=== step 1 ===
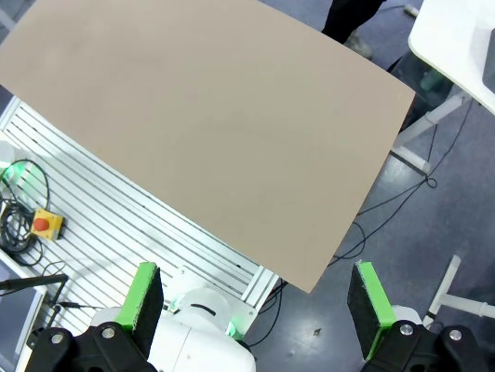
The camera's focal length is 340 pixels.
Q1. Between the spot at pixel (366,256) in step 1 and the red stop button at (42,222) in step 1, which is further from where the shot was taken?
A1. The spot at pixel (366,256) in step 1.

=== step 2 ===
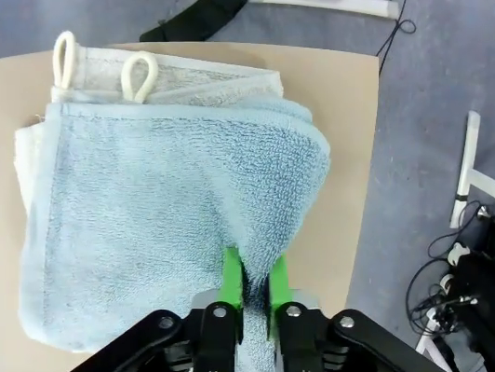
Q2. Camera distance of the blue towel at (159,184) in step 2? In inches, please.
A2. Approximately 6.4 in.

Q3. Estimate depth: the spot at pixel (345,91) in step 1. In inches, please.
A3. Approximately 32.1 in.

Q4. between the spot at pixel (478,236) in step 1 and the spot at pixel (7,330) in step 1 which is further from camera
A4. The spot at pixel (478,236) in step 1.

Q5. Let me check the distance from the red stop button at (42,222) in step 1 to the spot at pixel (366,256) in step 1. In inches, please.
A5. Approximately 57.1 in.

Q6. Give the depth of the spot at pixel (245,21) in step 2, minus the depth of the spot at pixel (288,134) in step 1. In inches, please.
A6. 7.8 in.

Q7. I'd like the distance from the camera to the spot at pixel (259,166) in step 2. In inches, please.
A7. Approximately 5.4 in.

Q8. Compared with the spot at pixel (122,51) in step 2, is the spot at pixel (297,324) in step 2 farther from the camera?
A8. No.

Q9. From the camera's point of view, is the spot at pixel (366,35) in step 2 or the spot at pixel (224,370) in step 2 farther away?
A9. The spot at pixel (366,35) in step 2.

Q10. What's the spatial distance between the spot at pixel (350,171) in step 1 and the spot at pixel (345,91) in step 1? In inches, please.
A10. Approximately 8.2 in.

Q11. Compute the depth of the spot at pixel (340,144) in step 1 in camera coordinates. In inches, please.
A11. Approximately 31.1 in.

